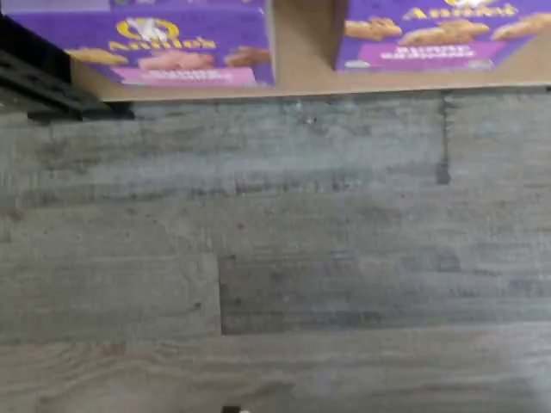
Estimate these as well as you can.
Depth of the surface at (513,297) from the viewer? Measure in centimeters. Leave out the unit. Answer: 52.7
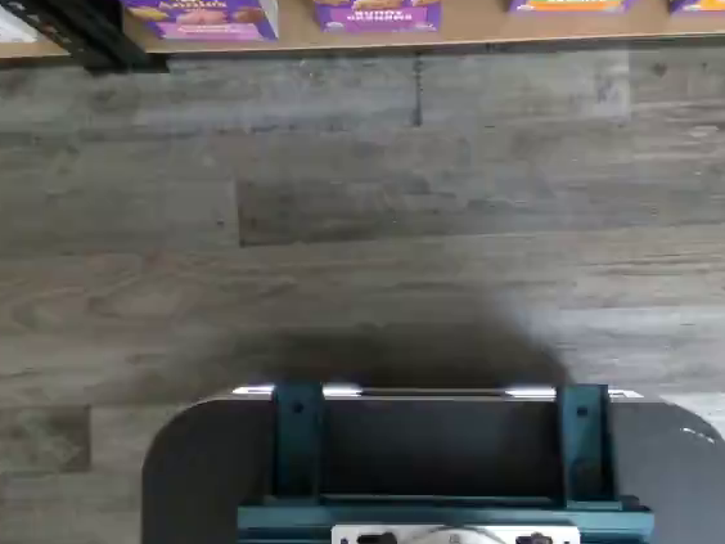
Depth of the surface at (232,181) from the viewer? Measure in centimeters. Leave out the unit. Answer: 100.1
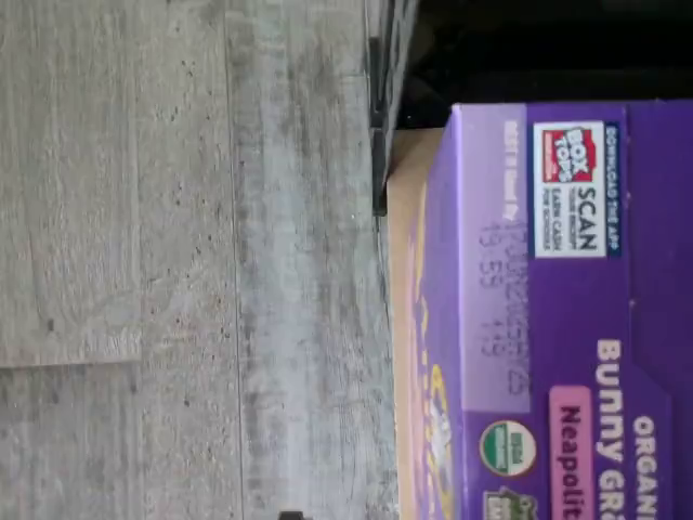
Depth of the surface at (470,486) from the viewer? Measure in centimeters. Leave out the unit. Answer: 11.9
